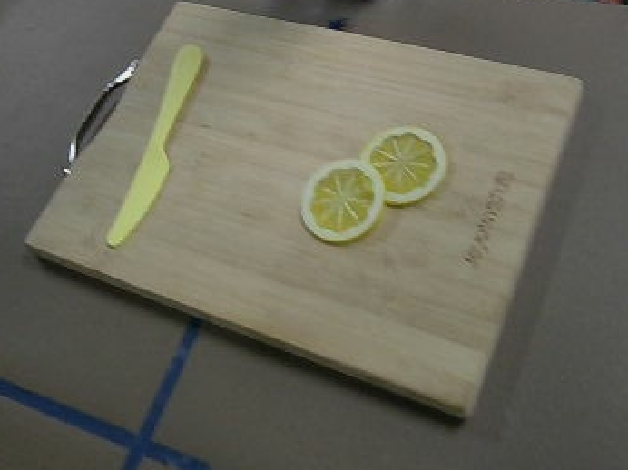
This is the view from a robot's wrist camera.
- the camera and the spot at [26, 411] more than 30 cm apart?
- Yes.
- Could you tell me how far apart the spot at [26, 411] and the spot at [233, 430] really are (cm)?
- About 14.3 cm.
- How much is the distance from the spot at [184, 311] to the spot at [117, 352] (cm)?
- About 5.2 cm.
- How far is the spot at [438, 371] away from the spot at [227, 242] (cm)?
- About 16.5 cm.
